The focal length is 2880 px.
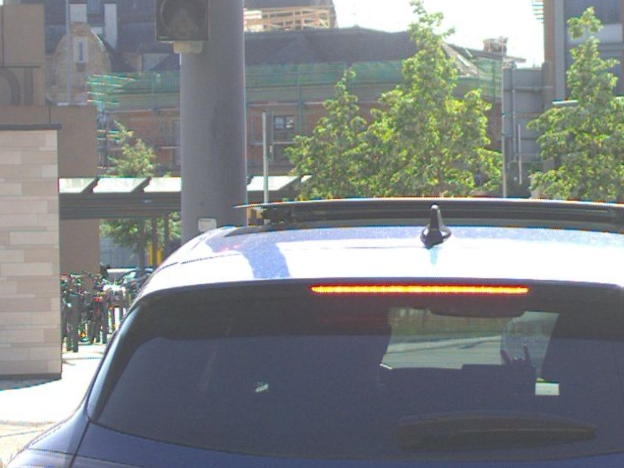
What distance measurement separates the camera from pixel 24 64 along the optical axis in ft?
232

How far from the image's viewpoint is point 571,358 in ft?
17.1

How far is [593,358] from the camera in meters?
5.20

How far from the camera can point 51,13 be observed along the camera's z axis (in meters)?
70.8

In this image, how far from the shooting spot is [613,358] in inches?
205

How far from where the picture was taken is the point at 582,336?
5168 millimetres
